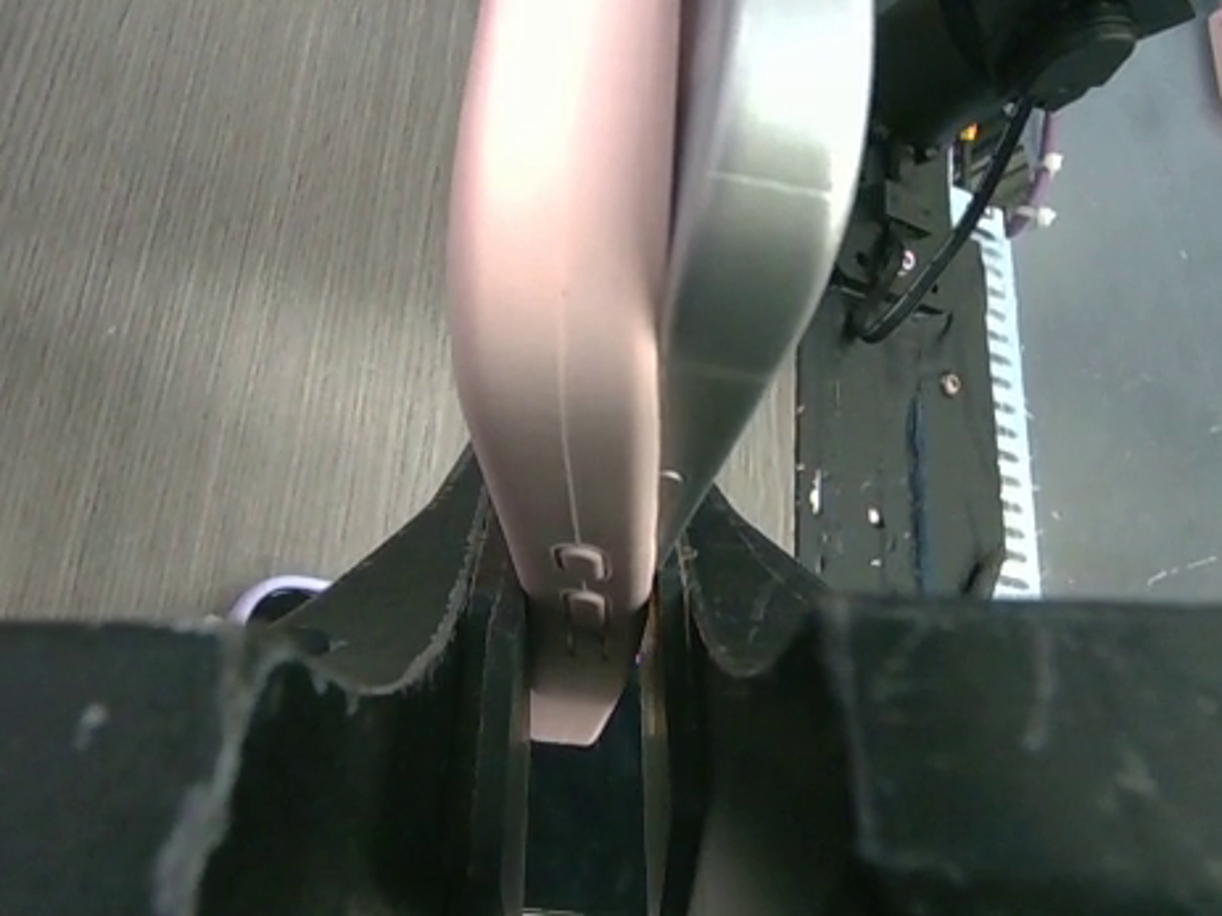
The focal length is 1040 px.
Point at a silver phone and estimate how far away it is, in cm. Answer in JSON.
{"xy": [777, 69], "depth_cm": 5.9}
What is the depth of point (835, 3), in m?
0.060
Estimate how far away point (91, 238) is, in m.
0.280
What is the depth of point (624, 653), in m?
0.100
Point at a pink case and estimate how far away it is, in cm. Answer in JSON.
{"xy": [566, 130], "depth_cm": 6.1}
